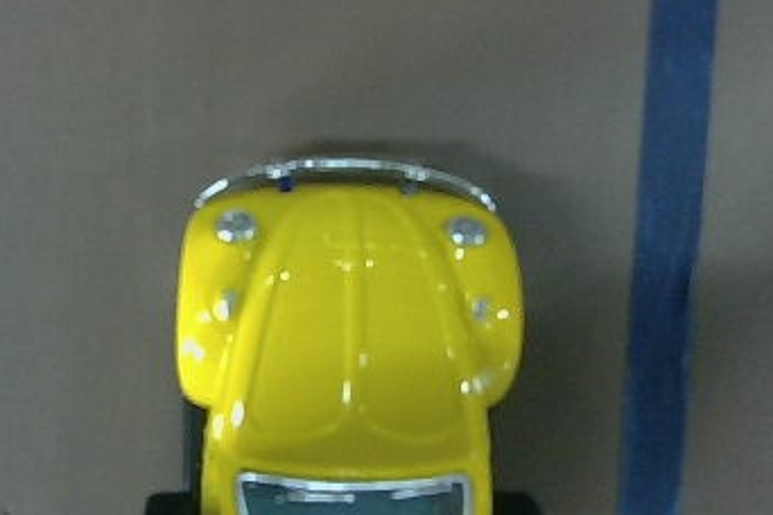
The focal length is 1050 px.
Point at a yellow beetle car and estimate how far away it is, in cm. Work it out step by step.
Pixel: (349, 310)
Edge pixels: (204, 438), (489, 438)
Apparent size = 489 - 204 = 285 px
Real size: about 3.8 cm
Depth = focal length * real size / apparent size = 1050 * 3.8 / 285 = 14.0 cm
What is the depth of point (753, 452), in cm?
16.9
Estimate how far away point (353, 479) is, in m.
0.137
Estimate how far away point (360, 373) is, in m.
0.141
